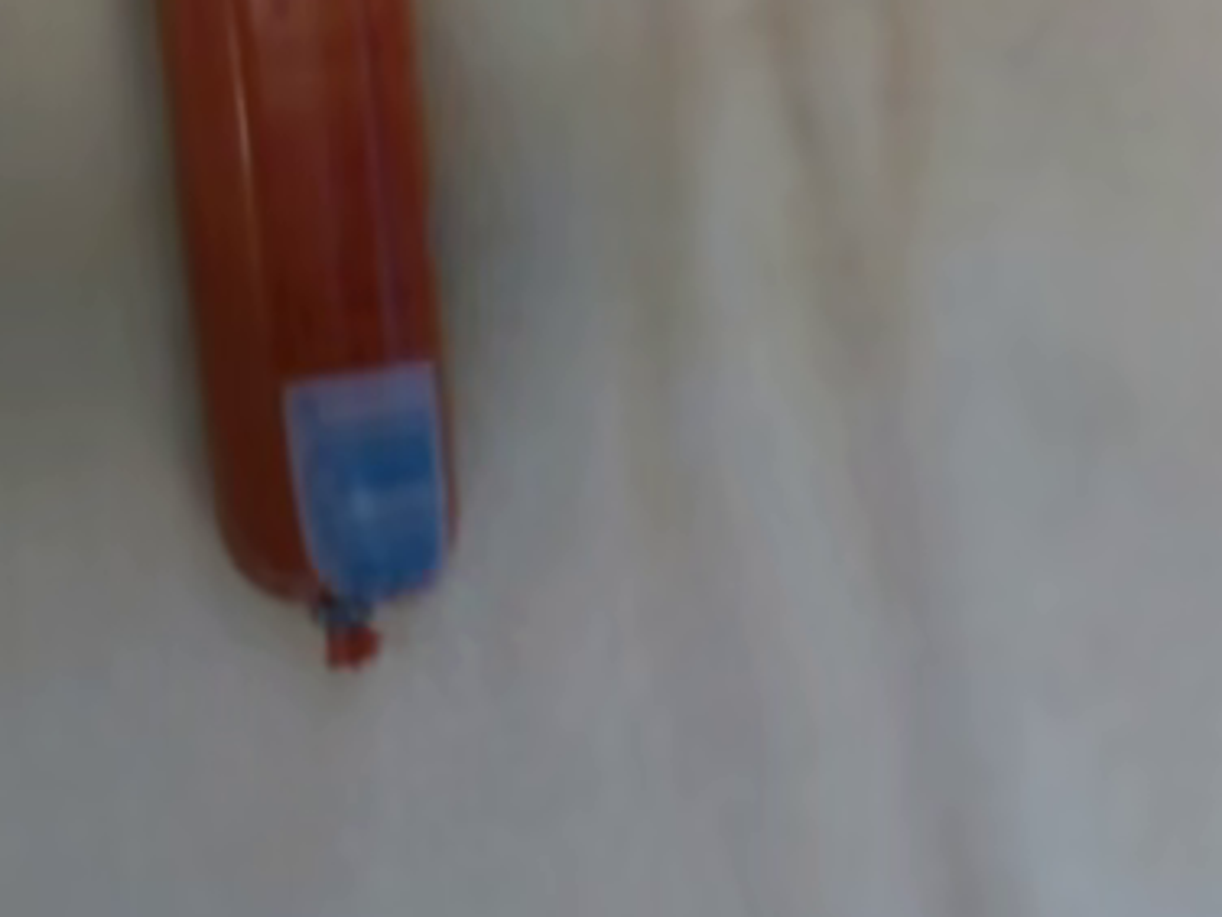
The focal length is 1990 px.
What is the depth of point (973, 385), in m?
0.24
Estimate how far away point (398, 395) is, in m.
0.22
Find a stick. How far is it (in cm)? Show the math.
Pixel: (290, 79)
Endpoints: (164, 52), (410, 25)
Size in the image = sqrt((410 - 164)**2 + (52 - 25)**2) = 247 px
Real size ~ 2.7 cm
Distance from the camera = focal length * real size / size in the image = 1990 * 2.7 / 247 = 21.8 cm
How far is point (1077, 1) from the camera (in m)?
0.24
